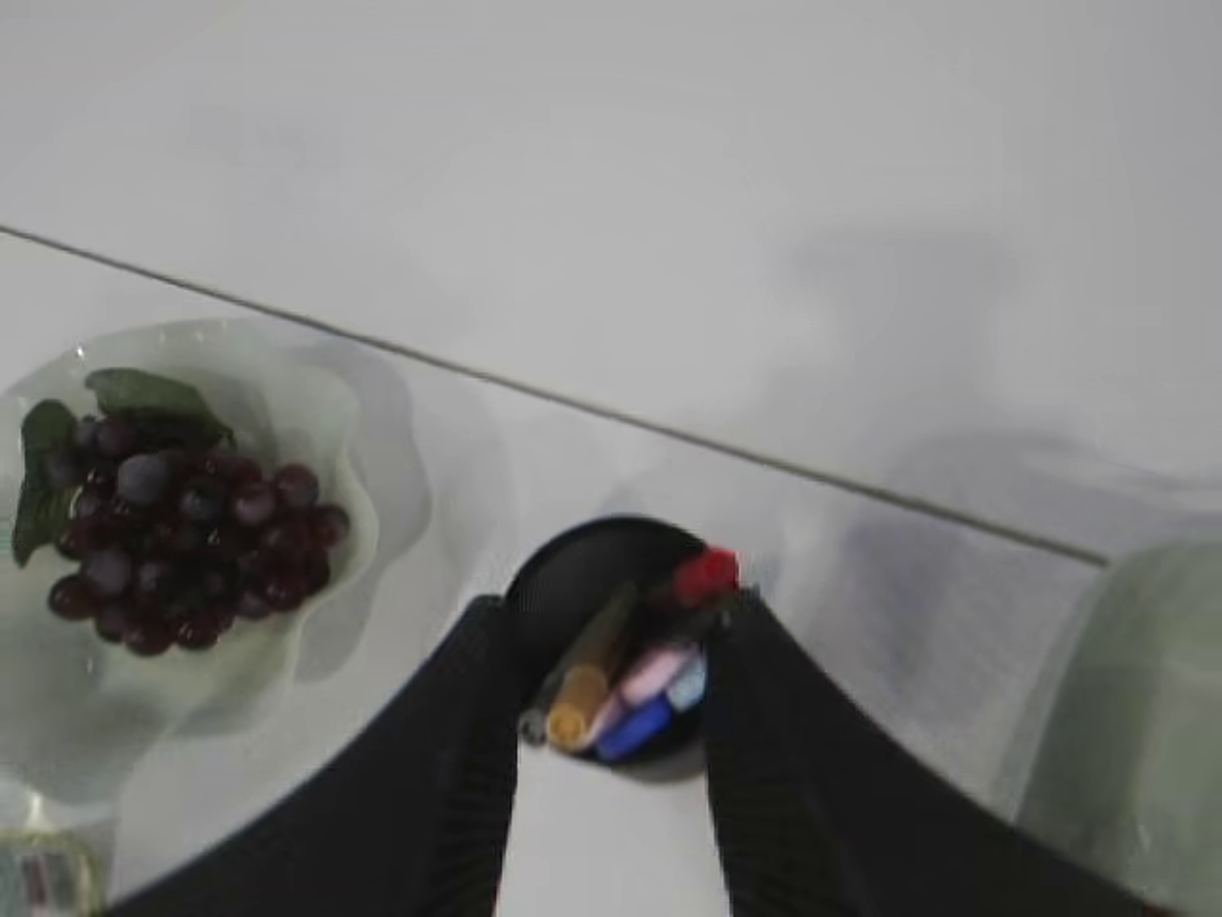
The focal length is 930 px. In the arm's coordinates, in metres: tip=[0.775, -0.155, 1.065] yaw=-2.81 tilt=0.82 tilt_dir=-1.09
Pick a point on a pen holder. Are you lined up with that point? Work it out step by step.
Pen holder: pixel (569, 570)
Spot straight below the gripper: (690, 719)
Offset right in the image: about -0.040 m
Offset up in the image: about 0.051 m
Image right, in the arm's axes = (cos(yaw), sin(yaw)) = (cos(-2.81), sin(-2.81)) = (-0.946, -0.326)
Image up, in the arm's axes = (-sin(yaw), cos(yaw)) = (0.326, -0.946)
Move = offset right * image right + offset up * image up = -0.040 * (-0.946, -0.326) + 0.051 * (0.326, -0.946) = (0.054, -0.035) m
New position = tip + move = (0.775, -0.155) + (0.054, -0.035) = (0.829, -0.190) m
Distance to move = sqrt(0.054^2 + (-0.035)^2) = 0.064 m
Lined up (within 0.02 m)? 0.064 >= 0.02, so no
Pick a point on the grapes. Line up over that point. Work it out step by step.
Grapes: pixel (182, 545)
Spot straight below the gripper: (690, 719)
Offset right in the image: about -0.198 m
Offset up in the image: about 0.073 m
Image right, in the arm's axes = (cos(yaw), sin(yaw)) = (cos(-2.81), sin(-2.81)) = (-0.946, -0.326)
Image up, in the arm's axes = (-sin(yaw), cos(yaw)) = (0.326, -0.946)
Move = offset right * image right + offset up * image up = -0.198 * (-0.946, -0.326) + 0.073 * (0.326, -0.946) = (0.211, -0.005) m
New position = tip + move = (0.775, -0.155) + (0.211, -0.005) = (0.986, -0.160) m
Distance to move = sqrt(0.211^2 + (-0.005)^2) = 0.211 m
Already lined up (within 0.02 m)? 0.211 >= 0.02, so no
